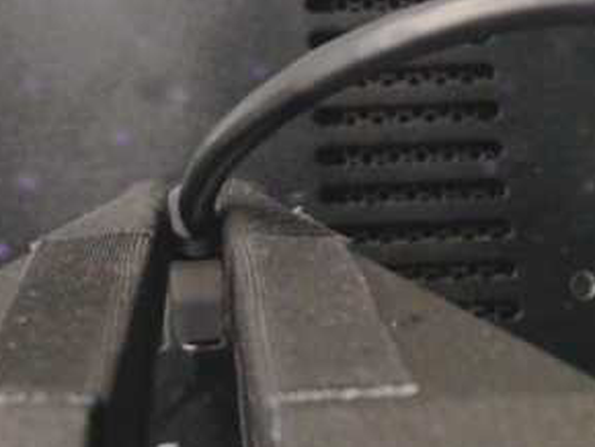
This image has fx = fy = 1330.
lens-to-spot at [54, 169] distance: 19.7 cm
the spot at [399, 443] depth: 8.7 cm
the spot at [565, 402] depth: 9.2 cm
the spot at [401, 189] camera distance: 20.3 cm
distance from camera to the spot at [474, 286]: 20.0 cm
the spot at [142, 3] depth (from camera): 20.3 cm
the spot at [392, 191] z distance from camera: 20.2 cm
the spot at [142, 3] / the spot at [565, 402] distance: 12.8 cm
